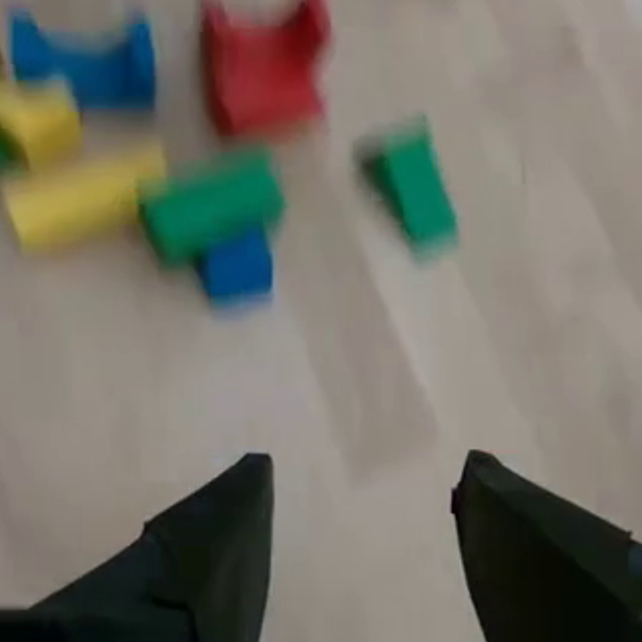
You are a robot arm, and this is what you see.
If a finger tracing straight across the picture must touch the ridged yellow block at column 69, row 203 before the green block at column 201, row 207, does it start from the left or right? Left
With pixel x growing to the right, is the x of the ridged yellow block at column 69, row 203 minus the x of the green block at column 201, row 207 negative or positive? Negative
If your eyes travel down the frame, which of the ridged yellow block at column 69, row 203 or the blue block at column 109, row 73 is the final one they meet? The ridged yellow block
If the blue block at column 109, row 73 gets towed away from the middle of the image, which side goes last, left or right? Right
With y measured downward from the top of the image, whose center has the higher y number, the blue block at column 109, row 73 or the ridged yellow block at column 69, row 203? The ridged yellow block
